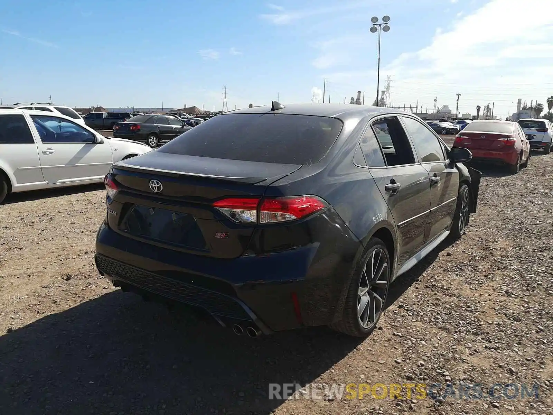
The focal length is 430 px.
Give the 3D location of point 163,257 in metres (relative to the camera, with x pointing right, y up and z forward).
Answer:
(-0.69, -0.30, 2.59)

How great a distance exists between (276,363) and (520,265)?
319 cm

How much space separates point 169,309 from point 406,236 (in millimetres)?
1982

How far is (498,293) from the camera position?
3904 millimetres

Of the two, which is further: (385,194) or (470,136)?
(470,136)

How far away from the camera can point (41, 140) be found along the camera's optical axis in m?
7.39

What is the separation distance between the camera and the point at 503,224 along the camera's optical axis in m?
6.28

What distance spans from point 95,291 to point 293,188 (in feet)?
7.65

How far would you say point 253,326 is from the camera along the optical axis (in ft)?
7.92

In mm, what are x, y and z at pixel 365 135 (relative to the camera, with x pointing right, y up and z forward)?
(676, 549, 3252)

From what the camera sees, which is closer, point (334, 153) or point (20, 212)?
point (334, 153)

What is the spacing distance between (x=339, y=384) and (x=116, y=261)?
163cm

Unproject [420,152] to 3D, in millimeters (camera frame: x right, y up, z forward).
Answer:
(1372, 527, 4074)

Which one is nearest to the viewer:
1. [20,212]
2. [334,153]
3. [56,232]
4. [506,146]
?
[334,153]

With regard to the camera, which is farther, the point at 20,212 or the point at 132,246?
the point at 20,212

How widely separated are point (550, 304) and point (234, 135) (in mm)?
3054

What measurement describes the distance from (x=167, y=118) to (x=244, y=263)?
64.3 feet

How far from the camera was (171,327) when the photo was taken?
10.5ft

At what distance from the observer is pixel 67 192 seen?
8070 mm

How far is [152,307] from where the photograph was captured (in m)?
3.47

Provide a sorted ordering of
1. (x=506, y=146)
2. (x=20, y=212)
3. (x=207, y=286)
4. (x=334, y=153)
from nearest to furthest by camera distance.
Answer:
(x=207, y=286) → (x=334, y=153) → (x=20, y=212) → (x=506, y=146)

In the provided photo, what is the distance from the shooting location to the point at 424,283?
413 centimetres

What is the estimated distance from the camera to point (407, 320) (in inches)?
134
